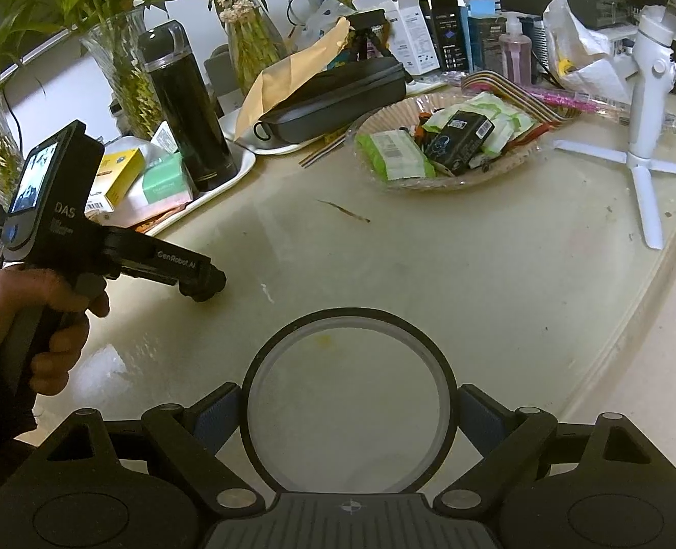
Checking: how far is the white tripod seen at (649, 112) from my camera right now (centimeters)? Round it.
Roughly 26 centimeters
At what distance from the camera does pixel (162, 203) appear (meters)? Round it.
Roughly 0.45 meters
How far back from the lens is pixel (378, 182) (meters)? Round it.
Roughly 0.39 meters
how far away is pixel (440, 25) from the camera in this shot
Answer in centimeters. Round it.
Roughly 55 centimeters
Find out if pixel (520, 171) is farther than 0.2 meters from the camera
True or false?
True
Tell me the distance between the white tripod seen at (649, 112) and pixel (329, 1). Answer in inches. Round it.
Roughly 25 inches
